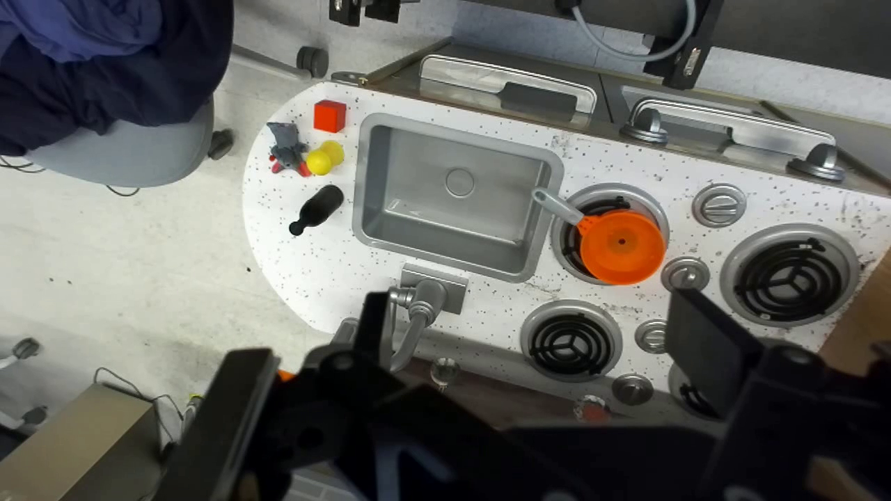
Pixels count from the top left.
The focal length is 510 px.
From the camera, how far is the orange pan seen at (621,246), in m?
0.593 meters
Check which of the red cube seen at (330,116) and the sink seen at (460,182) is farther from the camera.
the sink
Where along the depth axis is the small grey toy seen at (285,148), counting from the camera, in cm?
63.1 centimeters
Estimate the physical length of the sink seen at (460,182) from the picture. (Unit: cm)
25.0 centimeters
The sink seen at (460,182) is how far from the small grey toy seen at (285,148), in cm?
23.2 centimeters
